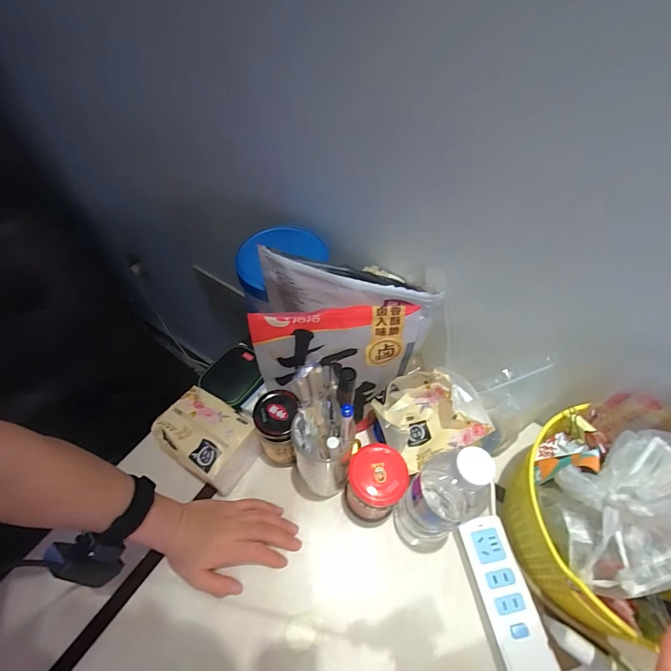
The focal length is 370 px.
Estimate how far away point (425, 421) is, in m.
0.39
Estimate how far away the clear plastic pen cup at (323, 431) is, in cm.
41.6
